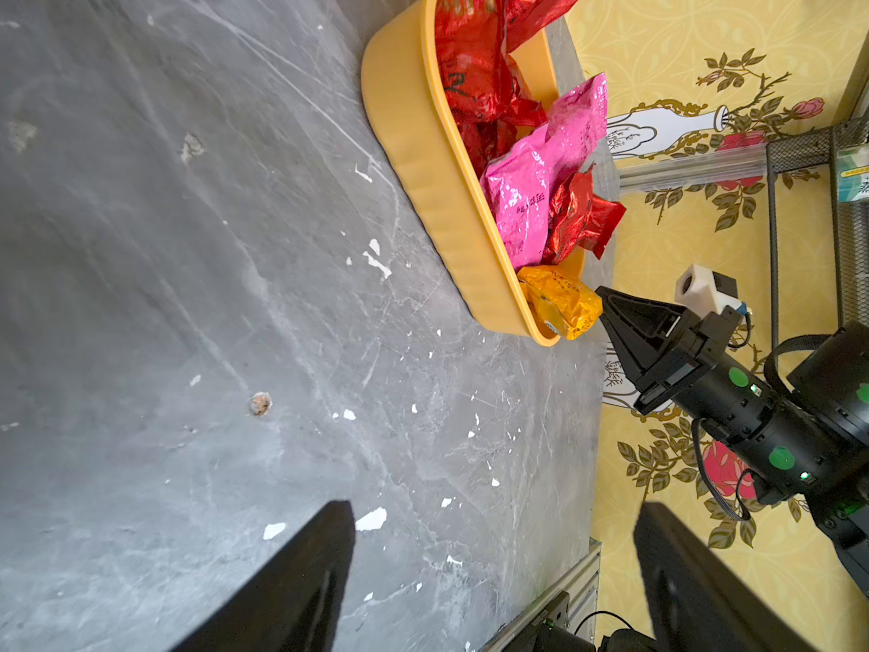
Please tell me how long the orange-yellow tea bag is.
Maybe 65 mm.

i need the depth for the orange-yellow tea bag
Around 265 mm.

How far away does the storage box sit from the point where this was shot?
Approximately 201 mm.

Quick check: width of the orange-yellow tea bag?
About 37 mm.

